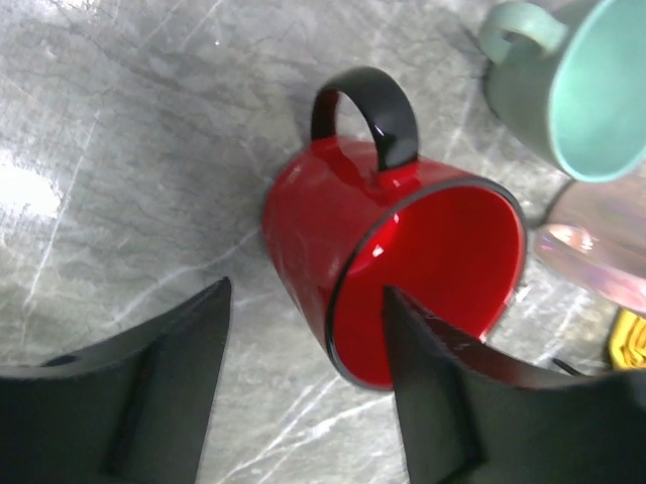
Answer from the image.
deeper of the surface at (191, 376) and the red cup located at (333, 216) = The red cup located at (333, 216).
distance camera to the surface at (74, 132) = 5.8in.
the surface at (69, 248) observed depth = 6.4in.
the red cup located at (333, 216) → the surface at (334, 68) length = 3.3in.
depth reading for the surface at (212, 328) = 5.0in.
viewer distance to the surface at (334, 68) = 7.0in.
farther object (the surface at (82, 356) | the surface at (556, 405)) = The surface at (82, 356).
true distance the surface at (74, 132) to the surface at (69, 248) = 1.9in.
